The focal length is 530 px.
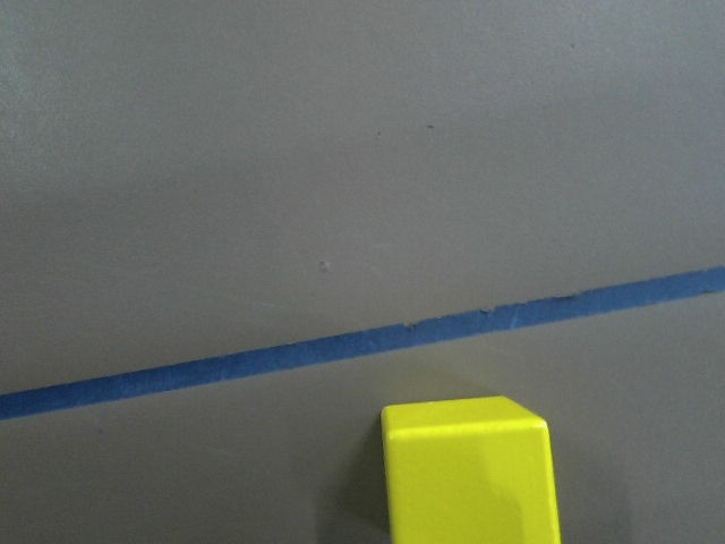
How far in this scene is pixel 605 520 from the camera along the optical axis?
202mm

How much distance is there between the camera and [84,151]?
217 mm

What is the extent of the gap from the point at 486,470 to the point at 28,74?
0.775 ft

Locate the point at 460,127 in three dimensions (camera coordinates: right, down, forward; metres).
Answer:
(0.040, -0.061, 0.216)

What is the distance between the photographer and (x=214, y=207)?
215mm

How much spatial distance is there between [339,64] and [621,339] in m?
0.16

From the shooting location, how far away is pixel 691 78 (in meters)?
0.22

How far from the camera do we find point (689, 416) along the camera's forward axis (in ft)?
0.67

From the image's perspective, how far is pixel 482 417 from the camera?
0.556 ft

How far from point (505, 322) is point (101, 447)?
167 millimetres

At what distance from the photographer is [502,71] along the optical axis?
218 millimetres

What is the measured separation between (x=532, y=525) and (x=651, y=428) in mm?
81

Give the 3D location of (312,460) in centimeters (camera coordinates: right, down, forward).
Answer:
(-2.0, 7.2, 20.5)

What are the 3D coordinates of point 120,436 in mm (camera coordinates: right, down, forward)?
(-95, 64, 207)

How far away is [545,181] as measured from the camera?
0.21 metres

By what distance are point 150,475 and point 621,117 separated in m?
0.24

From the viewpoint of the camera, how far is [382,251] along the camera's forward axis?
212 millimetres

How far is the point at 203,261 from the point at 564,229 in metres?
0.15
